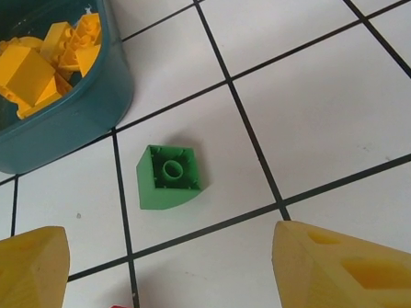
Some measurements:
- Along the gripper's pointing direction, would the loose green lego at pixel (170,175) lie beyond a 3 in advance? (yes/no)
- yes
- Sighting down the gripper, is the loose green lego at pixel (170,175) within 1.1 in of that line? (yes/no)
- no
